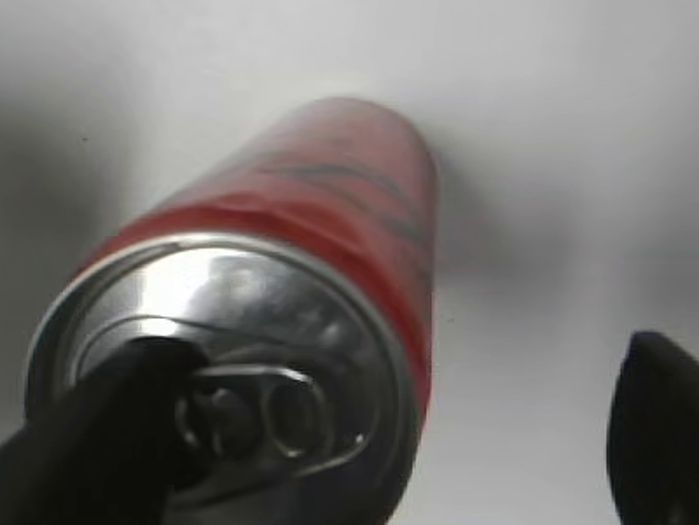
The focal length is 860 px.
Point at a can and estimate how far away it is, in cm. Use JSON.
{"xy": [287, 265], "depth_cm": 11.8}
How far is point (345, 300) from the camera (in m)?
0.118
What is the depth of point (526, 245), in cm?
27.0
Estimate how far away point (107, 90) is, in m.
0.267
